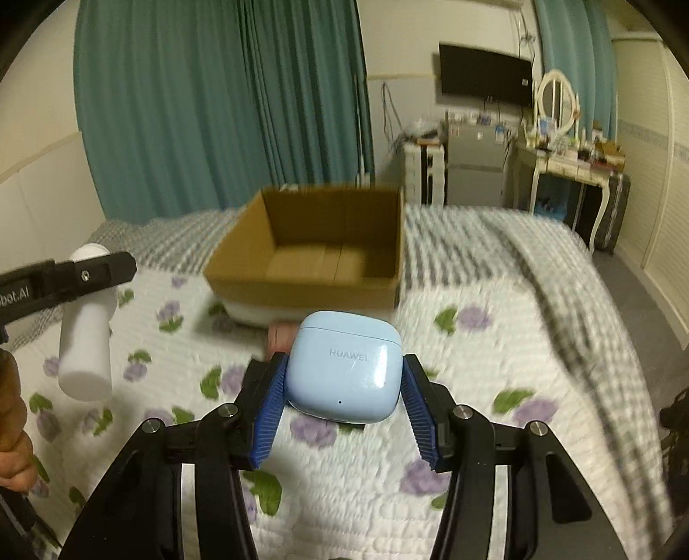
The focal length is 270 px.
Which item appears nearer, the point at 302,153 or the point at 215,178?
the point at 215,178

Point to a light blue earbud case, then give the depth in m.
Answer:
(346, 367), 0.098 m

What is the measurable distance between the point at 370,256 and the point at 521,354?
263 millimetres

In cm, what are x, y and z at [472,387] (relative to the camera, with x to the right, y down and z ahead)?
(13.0, 10.9, 23.7)

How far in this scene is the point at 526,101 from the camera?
132.5 centimetres

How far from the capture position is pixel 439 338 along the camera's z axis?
0.300 m

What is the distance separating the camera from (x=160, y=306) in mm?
383

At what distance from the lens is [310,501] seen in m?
0.167

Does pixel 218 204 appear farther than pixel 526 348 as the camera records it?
Yes

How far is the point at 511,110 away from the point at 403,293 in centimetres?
206.0

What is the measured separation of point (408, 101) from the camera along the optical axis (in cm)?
165.1

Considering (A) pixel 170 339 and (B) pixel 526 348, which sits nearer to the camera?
(B) pixel 526 348

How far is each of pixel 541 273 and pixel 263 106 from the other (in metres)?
2.273

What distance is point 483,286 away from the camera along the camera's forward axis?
342 mm

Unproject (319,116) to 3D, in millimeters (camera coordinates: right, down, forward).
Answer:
(-197, -1309, 1864)

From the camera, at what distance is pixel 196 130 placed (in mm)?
1254

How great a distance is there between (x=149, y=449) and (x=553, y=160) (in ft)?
6.546

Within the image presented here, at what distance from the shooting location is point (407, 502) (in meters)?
0.159
